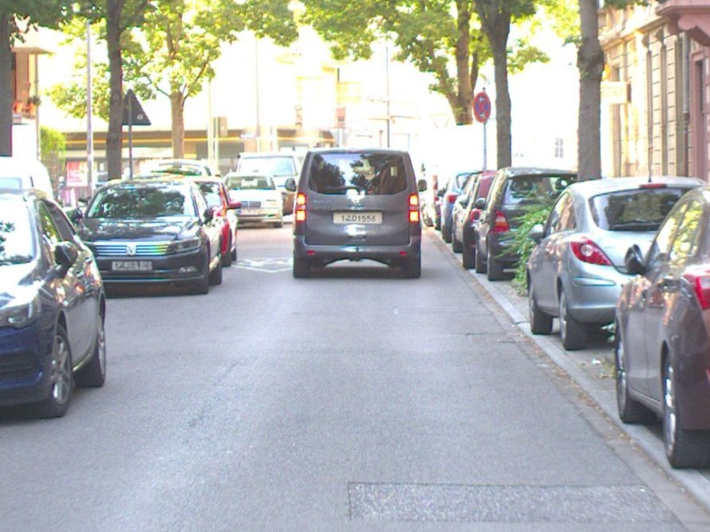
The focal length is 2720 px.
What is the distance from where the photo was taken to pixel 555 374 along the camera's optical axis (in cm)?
2093

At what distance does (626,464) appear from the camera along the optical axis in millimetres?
14392

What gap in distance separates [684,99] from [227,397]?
41.4 metres

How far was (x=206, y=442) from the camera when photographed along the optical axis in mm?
15579

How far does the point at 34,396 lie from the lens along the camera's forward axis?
16742 millimetres

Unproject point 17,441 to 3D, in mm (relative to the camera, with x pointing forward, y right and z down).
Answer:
(15848, -1963, 1012)

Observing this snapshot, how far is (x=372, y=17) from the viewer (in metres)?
69.8

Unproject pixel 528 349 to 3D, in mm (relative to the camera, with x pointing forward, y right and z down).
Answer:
(23899, 1529, 726)

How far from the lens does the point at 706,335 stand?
13465 millimetres

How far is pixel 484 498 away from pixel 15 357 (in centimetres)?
468

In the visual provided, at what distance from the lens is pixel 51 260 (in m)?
17.6

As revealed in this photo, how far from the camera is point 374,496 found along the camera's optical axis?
1297 centimetres

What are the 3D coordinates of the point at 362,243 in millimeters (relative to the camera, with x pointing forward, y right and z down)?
(38335, 101, -322)

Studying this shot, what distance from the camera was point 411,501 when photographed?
1268cm
